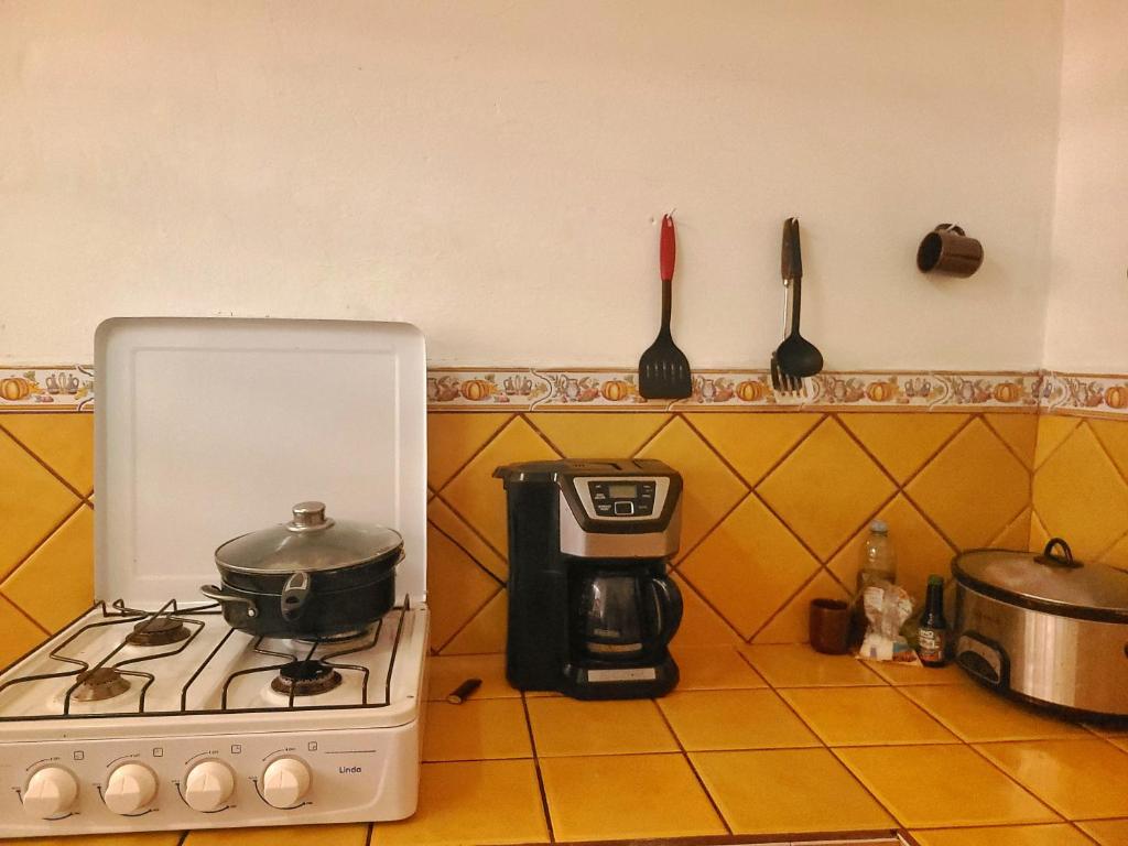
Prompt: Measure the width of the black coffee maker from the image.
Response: 0.25 meters

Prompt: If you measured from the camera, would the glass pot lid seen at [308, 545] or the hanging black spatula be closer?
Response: The glass pot lid

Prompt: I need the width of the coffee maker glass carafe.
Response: 0.18 meters

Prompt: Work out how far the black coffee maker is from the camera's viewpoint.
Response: 1.54 meters

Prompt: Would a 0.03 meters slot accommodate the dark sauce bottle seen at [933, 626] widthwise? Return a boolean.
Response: False

